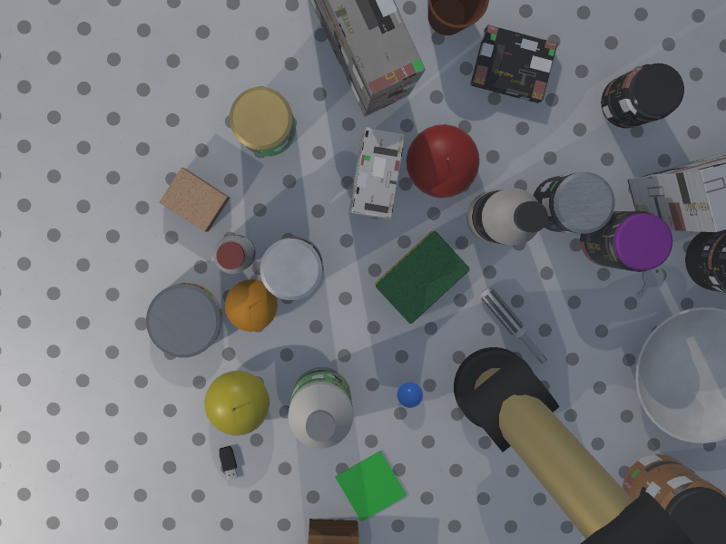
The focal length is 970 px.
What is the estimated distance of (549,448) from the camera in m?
0.937

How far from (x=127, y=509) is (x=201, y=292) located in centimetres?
28.1

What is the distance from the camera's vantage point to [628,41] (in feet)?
3.756

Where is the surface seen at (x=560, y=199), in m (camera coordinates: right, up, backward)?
(0.210, 0.077, -1.030)

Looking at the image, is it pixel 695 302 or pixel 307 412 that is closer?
pixel 307 412

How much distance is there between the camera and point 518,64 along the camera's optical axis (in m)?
1.114

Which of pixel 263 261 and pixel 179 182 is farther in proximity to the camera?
pixel 179 182

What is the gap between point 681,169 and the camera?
1.040 meters

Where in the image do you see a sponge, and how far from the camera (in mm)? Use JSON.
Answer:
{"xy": [422, 276], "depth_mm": 1122}

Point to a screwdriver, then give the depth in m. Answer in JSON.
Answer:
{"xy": [510, 320], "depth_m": 1.141}

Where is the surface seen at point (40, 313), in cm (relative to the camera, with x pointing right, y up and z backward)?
(-38.0, -4.9, -113.8)

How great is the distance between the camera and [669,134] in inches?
45.39

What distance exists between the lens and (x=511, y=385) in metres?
1.022

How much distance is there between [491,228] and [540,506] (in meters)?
0.378

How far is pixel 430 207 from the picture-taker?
3.765 feet

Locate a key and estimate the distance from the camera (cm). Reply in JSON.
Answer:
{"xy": [651, 279], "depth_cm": 115.9}

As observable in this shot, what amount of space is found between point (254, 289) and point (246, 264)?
3.6 centimetres

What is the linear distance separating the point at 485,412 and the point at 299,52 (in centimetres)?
46.7

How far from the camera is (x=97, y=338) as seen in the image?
114.2 centimetres

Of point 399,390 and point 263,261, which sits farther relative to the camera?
point 399,390

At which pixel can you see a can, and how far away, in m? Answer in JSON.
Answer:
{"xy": [262, 121], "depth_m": 1.014}
